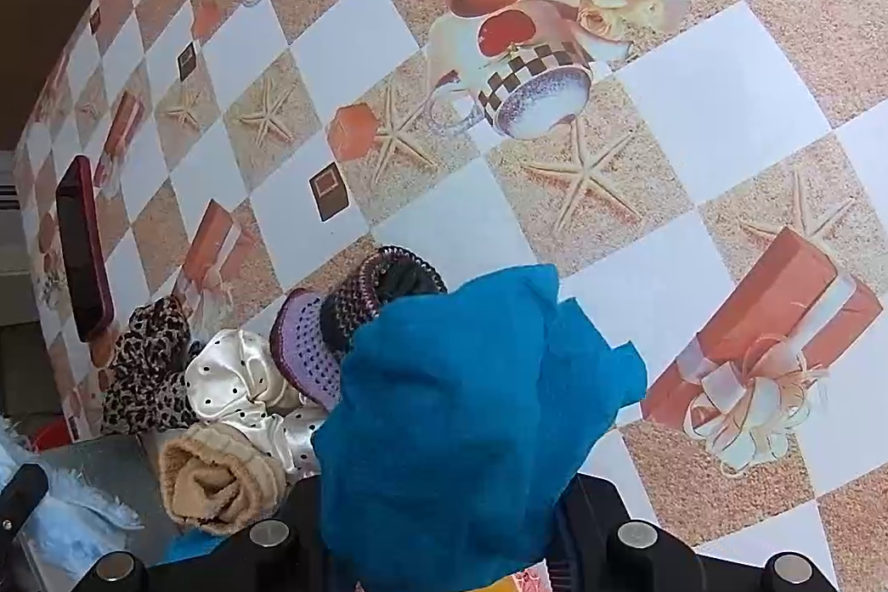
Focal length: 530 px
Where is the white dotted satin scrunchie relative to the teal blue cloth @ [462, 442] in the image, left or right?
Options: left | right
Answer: left
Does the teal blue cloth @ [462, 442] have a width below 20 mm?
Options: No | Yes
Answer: No
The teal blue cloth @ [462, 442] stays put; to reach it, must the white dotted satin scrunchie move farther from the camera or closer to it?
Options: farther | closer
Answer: closer
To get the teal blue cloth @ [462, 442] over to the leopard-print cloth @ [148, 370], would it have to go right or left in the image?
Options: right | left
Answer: left
